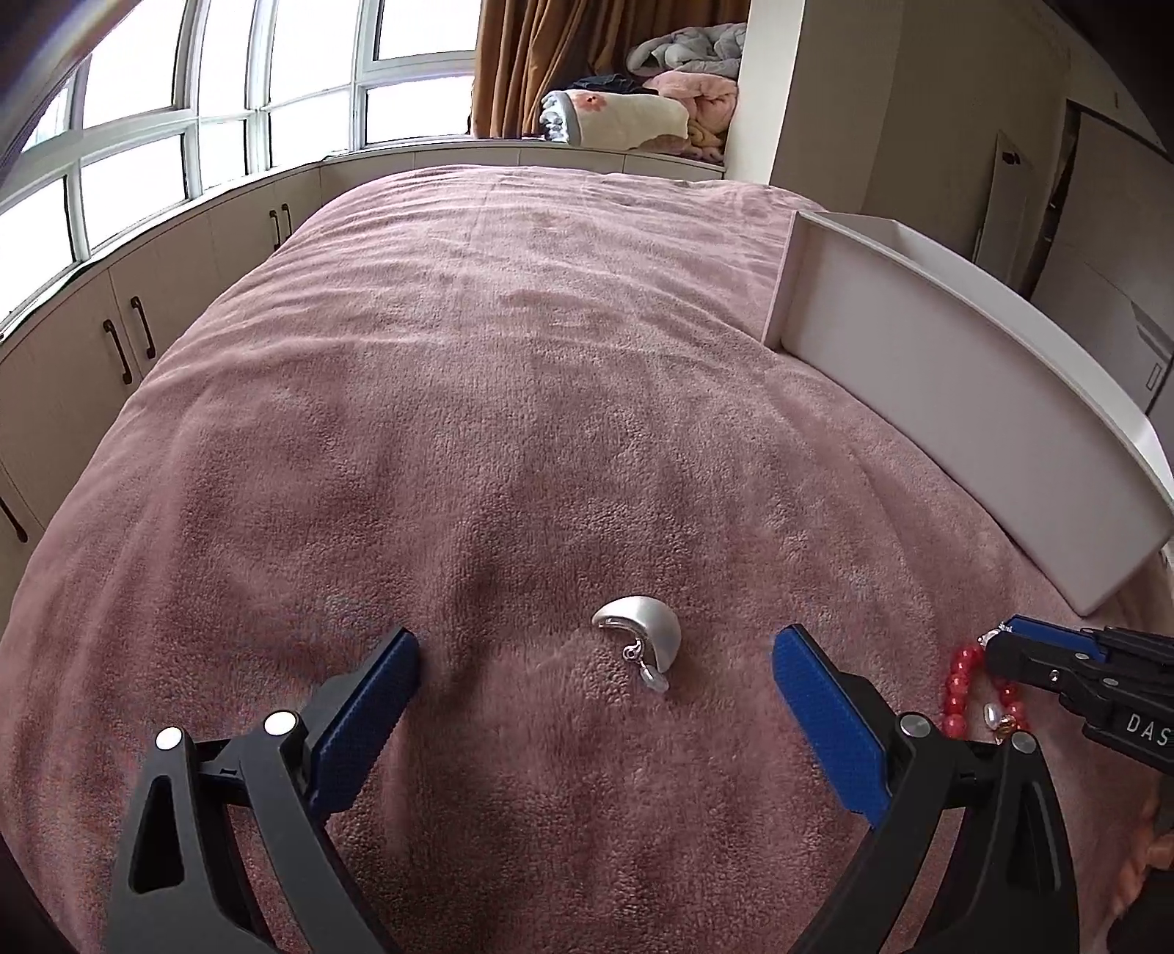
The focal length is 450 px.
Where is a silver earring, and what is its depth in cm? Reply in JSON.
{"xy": [646, 617], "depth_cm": 11.9}
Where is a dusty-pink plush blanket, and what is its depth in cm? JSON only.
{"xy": [491, 405], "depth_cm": 17.0}
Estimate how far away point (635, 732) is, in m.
0.104
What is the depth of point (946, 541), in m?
0.163
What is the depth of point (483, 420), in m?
0.164
